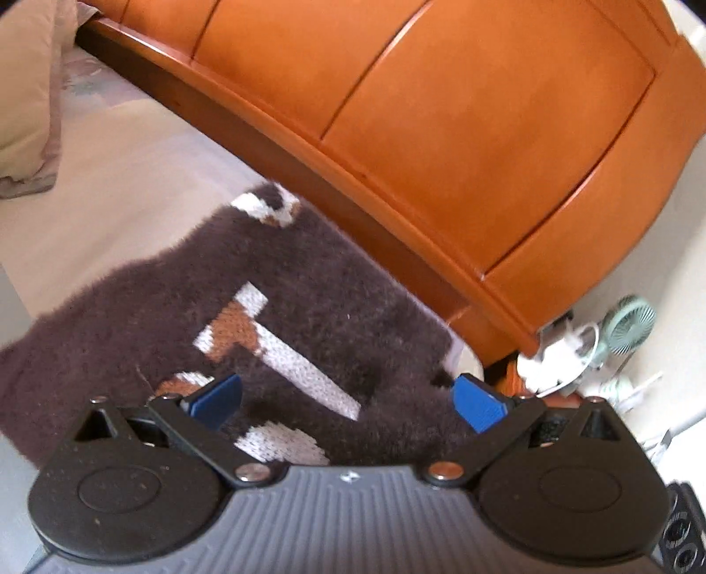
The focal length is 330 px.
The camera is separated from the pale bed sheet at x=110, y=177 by 10.5 inches.
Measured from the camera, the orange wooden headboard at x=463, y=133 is 11.3 inches away.
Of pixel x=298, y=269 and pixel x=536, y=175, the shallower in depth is pixel x=298, y=269.
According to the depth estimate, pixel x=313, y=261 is 9.2 inches from the camera.
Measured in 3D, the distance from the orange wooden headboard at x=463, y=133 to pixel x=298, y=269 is 8.6 inches.
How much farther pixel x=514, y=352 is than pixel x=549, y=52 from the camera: 7.9 inches.
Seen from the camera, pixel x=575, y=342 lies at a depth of 15.2 inches.
